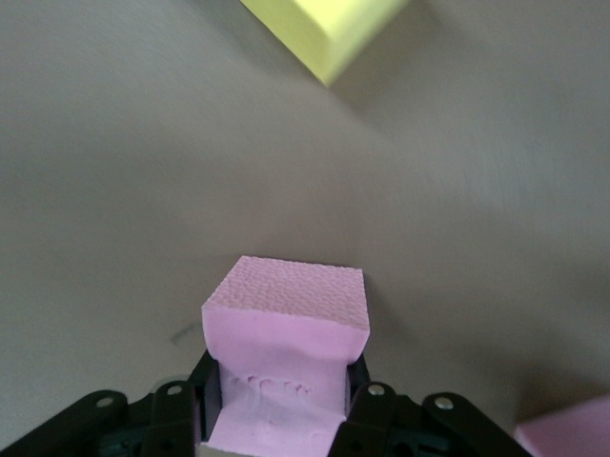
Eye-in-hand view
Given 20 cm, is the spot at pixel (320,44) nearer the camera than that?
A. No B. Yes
B.
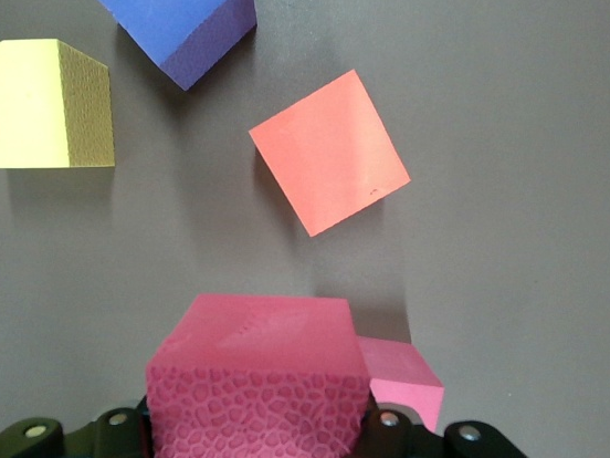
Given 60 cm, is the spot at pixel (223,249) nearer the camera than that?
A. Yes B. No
A.
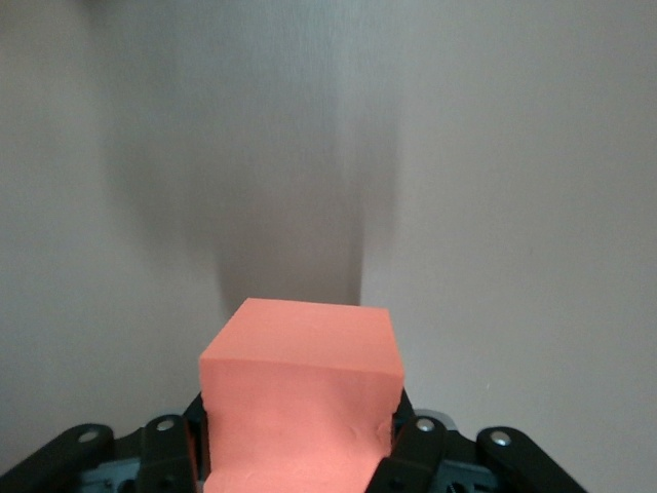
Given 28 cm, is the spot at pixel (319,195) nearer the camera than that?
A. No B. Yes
B.
